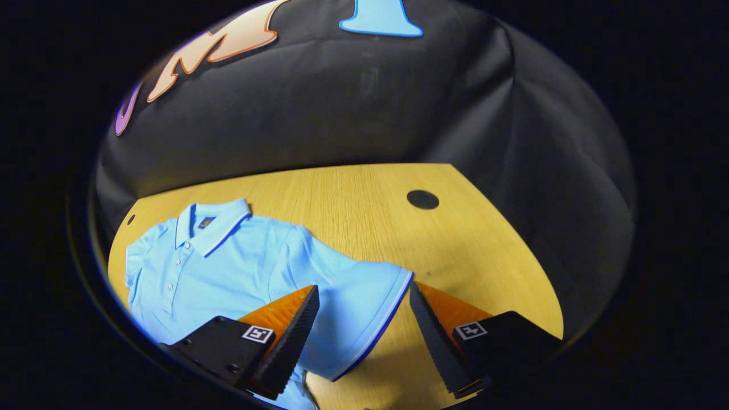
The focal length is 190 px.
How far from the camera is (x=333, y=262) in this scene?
0.588 feet

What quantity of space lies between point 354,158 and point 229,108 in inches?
11.54

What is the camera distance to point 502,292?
135mm

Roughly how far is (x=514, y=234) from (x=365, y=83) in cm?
37.9

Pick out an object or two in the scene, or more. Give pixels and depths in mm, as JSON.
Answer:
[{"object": "light blue polo shirt", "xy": [228, 267], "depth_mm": 159}, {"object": "wooden table", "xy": [364, 199], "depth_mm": 267}]

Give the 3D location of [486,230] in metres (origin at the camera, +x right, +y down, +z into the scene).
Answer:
(0.169, 0.034, 0.212)

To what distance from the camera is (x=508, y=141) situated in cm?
40.9

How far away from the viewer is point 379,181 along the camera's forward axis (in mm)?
309

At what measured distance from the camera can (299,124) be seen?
0.942ft

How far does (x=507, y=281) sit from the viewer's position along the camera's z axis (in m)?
0.144

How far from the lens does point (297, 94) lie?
244 millimetres

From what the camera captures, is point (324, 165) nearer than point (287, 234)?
No

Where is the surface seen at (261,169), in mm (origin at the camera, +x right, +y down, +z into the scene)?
(-216, -94, 329)

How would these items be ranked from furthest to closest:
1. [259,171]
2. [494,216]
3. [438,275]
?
[259,171], [494,216], [438,275]

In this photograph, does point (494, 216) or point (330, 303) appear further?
point (494, 216)

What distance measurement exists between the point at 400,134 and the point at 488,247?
0.297 meters

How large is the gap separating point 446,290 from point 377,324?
7.7 centimetres

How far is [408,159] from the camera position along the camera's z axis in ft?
1.319
